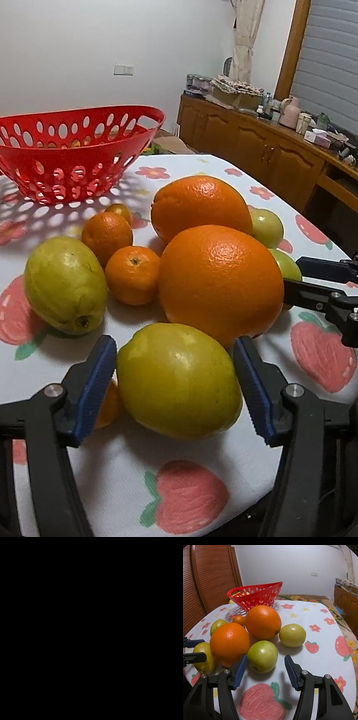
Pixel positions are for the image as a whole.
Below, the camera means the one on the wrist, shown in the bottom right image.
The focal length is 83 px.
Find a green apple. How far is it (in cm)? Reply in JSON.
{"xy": [262, 658], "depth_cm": 11.0}
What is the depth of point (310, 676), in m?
0.065
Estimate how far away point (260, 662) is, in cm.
10.9
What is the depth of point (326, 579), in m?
1.255
